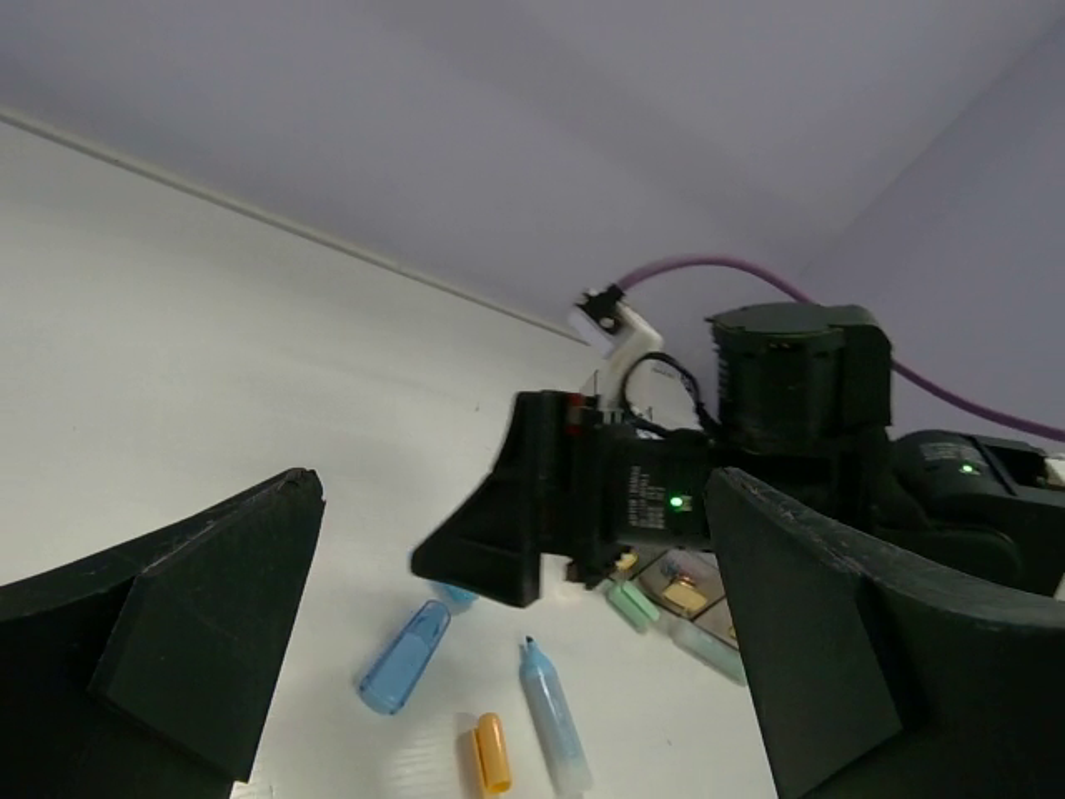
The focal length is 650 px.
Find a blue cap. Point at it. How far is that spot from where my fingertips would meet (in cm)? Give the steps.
Where the fingertips would meet: pixel (511, 480), depth ≈ 14.9 cm
Blue cap: pixel (390, 681), depth ≈ 36.1 cm
Forward = object depth − fingertip depth = 36.1 − 14.9 = 21.2 cm
Right of the fingertips ≈ -7.6 cm
Down from the fingertips ≈ 13.5 cm
Total distance = √(forward² + right² + down²) = √(21.2² + (-7.6)² + 13.5²) = 26.3 cm
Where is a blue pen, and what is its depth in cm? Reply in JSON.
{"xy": [563, 753], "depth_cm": 40.4}
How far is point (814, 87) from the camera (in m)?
0.75
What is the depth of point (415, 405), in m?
0.58
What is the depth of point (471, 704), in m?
0.40
